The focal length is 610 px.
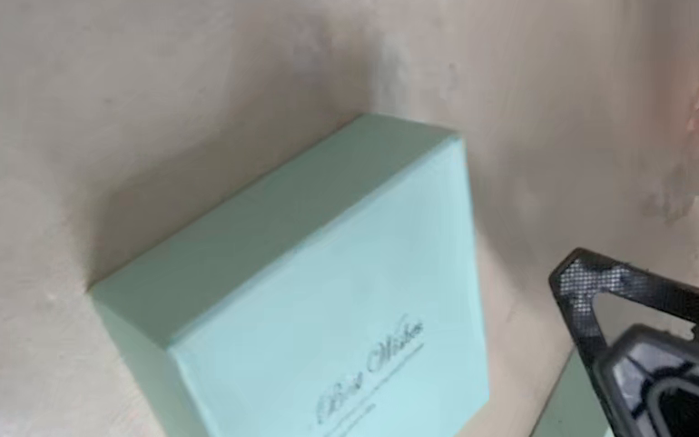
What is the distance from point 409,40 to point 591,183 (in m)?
0.147

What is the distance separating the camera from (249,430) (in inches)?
4.83

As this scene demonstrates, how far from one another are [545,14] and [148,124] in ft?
0.510

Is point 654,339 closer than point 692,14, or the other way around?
point 654,339

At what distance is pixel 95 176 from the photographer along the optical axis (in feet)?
0.409

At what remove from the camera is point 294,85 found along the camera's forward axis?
0.157 meters

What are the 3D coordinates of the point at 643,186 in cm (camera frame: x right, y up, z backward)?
(16.2, 1.5, -33.5)

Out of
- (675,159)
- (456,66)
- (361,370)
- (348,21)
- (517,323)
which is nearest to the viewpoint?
(361,370)

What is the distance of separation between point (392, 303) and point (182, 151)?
57mm

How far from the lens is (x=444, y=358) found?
0.538 ft

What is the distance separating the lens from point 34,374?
122 mm

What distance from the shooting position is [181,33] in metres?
0.134

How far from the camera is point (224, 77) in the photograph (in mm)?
144

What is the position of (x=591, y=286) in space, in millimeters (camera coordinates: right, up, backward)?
(73, -20, -180)

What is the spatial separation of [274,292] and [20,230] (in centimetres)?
4.7

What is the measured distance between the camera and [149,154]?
134 mm

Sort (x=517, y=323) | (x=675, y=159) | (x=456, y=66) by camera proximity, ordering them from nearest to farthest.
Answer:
1. (x=456, y=66)
2. (x=517, y=323)
3. (x=675, y=159)

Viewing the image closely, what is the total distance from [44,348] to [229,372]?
37 millimetres

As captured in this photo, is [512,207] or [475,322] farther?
[512,207]

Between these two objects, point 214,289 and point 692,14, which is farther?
point 692,14

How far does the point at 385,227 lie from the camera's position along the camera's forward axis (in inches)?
5.48

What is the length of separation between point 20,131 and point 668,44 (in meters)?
0.300

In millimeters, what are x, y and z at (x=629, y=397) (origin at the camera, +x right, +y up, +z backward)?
(73, -44, -151)
